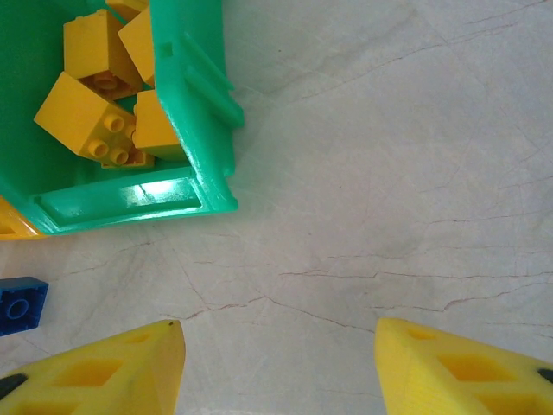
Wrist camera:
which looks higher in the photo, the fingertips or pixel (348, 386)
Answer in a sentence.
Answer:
The fingertips are higher in the photo.
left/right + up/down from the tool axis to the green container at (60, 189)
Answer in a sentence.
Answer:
Aiming the tool tip at the green container at (60, 189) without moving forward requires 11 centimeters left and 0 centimeters up.
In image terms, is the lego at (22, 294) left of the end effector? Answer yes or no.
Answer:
Yes
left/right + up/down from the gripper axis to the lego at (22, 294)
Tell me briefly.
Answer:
Shift 17 centimeters left and 8 centimeters down.
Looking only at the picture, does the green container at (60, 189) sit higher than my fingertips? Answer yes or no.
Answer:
Yes.
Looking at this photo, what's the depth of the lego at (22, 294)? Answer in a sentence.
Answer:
The camera is separated from the lego at (22, 294) by 22 centimeters.
